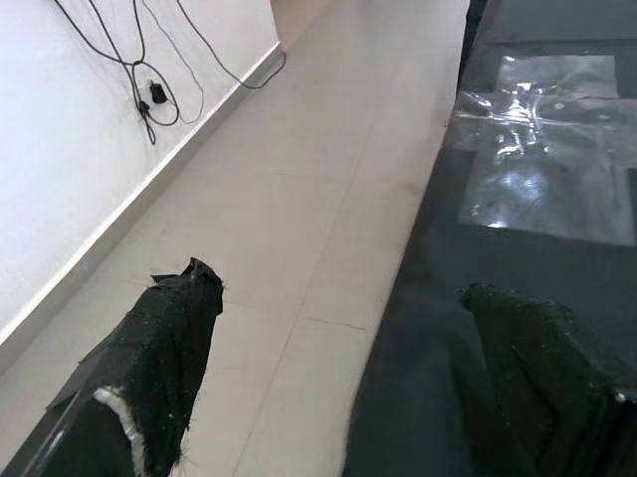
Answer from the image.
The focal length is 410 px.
How far are the surface at 588,177 and the surface at 124,220 from each other in mm?
1133
Could you check if the surface at 588,177 is closer to the camera than 100 mm?
no
Length of the straight line joining the surface at 397,337 and the surface at 113,365 in mm?
96
how far apart the surface at 502,173 and the surface at 523,276
(in mm)
70
So how far away from us is the surface at 446,255 in this picture in mm?
167
Let me know the depth of the surface at 124,220. (in mm)
1106
Compute the depth of the surface at 113,365 in camera coordinates. (in mm)
62
